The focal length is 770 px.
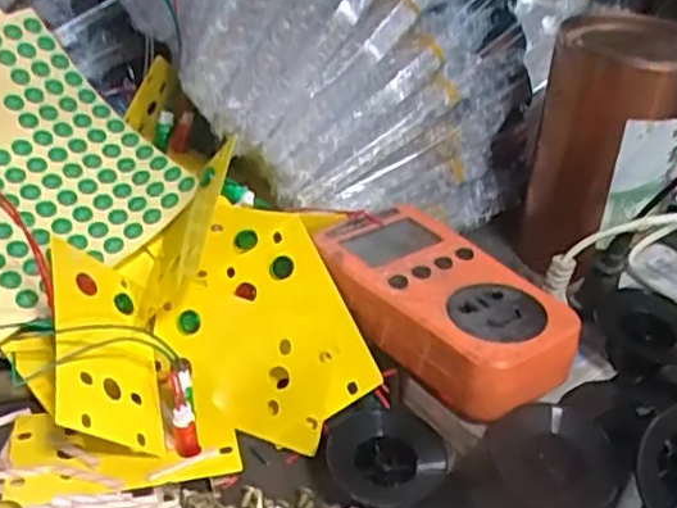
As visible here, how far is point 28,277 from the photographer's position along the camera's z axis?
1.207 feet

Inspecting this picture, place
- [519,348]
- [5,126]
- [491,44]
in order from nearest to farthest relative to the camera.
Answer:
[519,348], [5,126], [491,44]

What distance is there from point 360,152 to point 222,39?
95mm

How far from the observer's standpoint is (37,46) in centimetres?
43.7

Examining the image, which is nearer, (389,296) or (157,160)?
(389,296)

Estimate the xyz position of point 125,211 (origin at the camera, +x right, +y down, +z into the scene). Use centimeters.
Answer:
(-10.9, -2.2, 39.9)

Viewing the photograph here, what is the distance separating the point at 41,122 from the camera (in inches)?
16.45

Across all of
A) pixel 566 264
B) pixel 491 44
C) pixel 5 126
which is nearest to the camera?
pixel 566 264

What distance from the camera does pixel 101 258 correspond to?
15.13 inches

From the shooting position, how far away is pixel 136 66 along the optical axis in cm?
63.2

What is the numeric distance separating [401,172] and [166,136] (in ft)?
0.49

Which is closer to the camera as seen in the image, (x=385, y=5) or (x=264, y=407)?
(x=264, y=407)

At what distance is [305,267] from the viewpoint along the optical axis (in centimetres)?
35.5

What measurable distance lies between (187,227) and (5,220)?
0.09m

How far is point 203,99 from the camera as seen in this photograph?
1.410 ft

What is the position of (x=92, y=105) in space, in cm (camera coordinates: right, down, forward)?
(-13.5, -8.2, 43.3)

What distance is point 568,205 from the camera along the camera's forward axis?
466 mm

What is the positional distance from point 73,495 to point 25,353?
7.9 cm

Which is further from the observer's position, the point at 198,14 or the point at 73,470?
the point at 198,14

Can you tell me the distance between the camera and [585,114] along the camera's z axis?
0.43m

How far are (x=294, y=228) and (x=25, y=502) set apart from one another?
0.537 ft

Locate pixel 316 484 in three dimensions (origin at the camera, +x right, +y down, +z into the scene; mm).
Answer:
(-9, 96, 321)

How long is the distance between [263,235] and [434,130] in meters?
0.14
